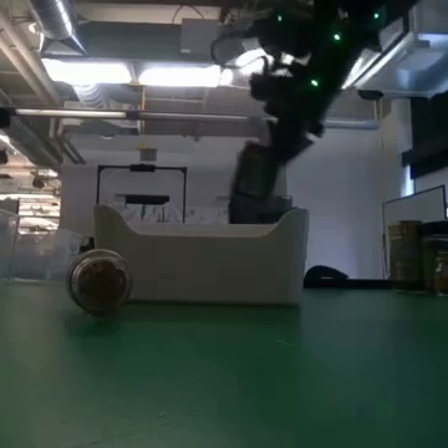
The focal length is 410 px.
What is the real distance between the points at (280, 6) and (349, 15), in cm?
8.9
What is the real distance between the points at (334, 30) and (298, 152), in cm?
16.1
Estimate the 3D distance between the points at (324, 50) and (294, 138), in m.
0.114
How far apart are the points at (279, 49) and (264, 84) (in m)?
0.071
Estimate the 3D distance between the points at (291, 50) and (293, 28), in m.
0.028
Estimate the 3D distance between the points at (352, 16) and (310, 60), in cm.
7.1
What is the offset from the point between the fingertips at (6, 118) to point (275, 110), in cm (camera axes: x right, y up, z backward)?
28.3, 3.4, -9.0
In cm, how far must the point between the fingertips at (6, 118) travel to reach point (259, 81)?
32.1
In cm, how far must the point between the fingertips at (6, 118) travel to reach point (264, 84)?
32.4
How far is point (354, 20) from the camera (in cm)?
51.9
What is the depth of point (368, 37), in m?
0.494
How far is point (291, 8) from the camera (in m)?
0.543
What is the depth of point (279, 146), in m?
0.553
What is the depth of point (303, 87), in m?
0.530
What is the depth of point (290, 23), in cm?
53.4
